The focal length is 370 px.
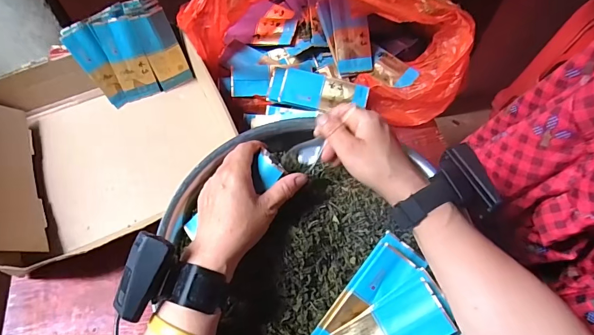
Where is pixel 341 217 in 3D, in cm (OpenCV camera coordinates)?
(4.9, 5.6, 42.1)

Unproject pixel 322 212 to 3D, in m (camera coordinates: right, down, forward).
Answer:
(0.029, 0.051, 0.422)

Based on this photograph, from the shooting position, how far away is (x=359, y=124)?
384 millimetres

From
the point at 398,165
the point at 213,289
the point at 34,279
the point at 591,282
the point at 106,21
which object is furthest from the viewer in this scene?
the point at 106,21

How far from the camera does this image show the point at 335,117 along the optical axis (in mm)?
406

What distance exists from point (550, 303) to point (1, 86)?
2.411 ft

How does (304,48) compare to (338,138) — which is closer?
(338,138)

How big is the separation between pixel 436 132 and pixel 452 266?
296mm

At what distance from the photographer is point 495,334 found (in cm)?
32.3

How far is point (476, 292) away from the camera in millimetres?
330

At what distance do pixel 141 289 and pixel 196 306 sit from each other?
1.89 inches

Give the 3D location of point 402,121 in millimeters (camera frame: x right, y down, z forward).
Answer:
(163, -72, 585)

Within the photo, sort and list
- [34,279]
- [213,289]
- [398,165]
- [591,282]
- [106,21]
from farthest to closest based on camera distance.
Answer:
[106,21]
[34,279]
[591,282]
[398,165]
[213,289]

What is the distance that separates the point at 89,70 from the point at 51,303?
34.0 cm

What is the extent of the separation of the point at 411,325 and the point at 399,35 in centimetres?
49.6

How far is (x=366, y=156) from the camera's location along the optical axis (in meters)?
0.369

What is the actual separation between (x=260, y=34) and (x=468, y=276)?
476 millimetres

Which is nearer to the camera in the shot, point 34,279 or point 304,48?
point 34,279

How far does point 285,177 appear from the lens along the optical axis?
39.3 cm

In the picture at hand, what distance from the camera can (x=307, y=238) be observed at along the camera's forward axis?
1.322ft

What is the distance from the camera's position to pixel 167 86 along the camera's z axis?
24.56 inches

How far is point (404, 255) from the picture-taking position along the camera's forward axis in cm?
39.7

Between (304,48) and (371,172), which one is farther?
(304,48)
